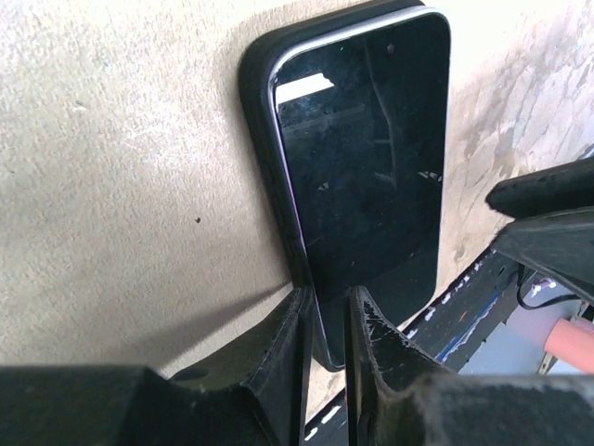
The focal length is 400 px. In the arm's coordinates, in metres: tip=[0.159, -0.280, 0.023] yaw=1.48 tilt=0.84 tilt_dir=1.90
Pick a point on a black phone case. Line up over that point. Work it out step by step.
Black phone case: pixel (275, 42)
Where the gripper would land: (324, 290)
Offset right in the picture: about -0.012 m
Offset up in the picture: about 0.086 m
Picture right, in the arm's axes = (cos(yaw), sin(yaw)) = (cos(1.48), sin(1.48)) = (0.091, 0.996)
Picture up, in the arm's axes = (-sin(yaw), cos(yaw)) = (-0.996, 0.091)
Move = offset right * picture right + offset up * picture up = -0.012 * (0.091, 0.996) + 0.086 * (-0.996, 0.091) = (-0.087, -0.004) m
New position = tip + move = (0.159, -0.280) + (-0.087, -0.004) = (0.072, -0.284) m
Distance to move = sqrt((-0.087)^2 + (-0.004)^2) = 0.087 m
Lined up before the move (within 0.02 m)? 0.087 >= 0.02, so no
